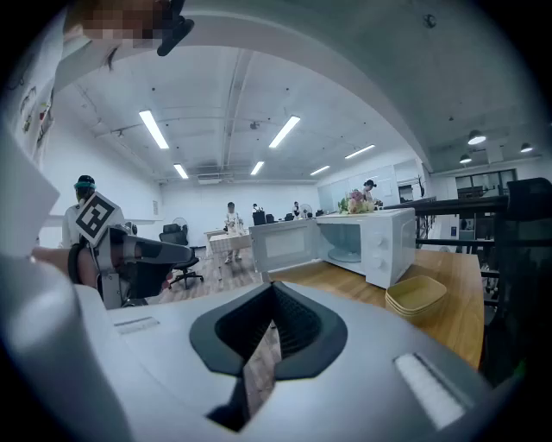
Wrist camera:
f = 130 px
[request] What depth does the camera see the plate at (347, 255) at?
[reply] about 59 cm
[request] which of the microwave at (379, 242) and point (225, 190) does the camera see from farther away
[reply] point (225, 190)
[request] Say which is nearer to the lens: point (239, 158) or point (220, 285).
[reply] point (220, 285)
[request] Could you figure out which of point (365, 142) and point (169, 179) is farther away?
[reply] point (169, 179)
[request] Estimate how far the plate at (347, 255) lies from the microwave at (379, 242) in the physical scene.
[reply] about 30 cm
